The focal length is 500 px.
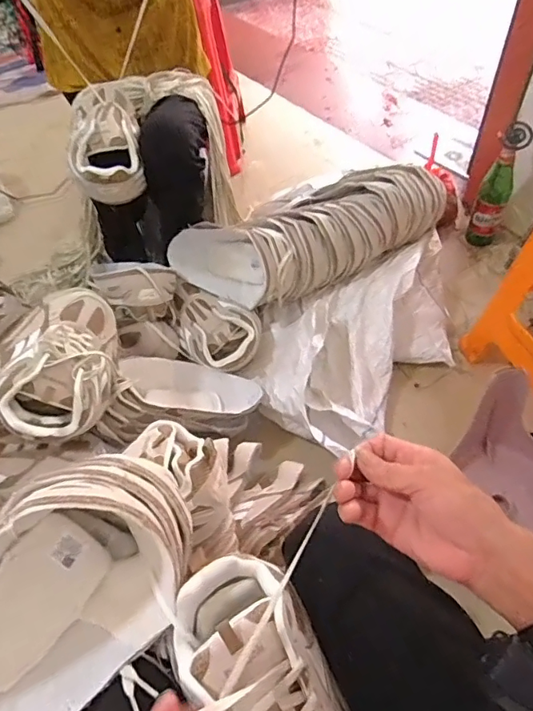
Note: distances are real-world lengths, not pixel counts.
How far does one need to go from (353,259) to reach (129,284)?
46.9 cm

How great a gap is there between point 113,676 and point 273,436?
2.027 ft

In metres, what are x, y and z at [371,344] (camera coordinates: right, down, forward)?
(0.215, -0.022, 1.017)

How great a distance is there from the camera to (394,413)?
1018 mm

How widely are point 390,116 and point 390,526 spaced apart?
1.874 metres

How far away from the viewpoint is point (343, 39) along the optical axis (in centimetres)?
237.1

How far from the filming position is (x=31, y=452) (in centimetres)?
79.2

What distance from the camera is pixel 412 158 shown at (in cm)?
160.7

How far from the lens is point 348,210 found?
40.75 inches

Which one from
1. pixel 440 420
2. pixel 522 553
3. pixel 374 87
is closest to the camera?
pixel 522 553

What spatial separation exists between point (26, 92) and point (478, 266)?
199.5 cm

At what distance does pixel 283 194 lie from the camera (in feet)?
4.328

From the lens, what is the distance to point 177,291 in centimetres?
109.1

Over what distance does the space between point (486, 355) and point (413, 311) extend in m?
0.177

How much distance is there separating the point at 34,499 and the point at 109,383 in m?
0.468

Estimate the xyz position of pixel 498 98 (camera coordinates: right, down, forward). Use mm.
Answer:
(569, -630, 1217)

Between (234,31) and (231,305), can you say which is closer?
(231,305)

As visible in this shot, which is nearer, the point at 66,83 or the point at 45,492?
the point at 45,492

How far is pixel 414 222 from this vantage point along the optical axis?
3.575 feet

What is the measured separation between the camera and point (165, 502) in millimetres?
466

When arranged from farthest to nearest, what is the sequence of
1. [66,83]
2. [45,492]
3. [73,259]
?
[73,259], [66,83], [45,492]

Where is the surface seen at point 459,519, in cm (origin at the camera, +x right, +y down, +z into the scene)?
(12.4, 10.5, 31.9)
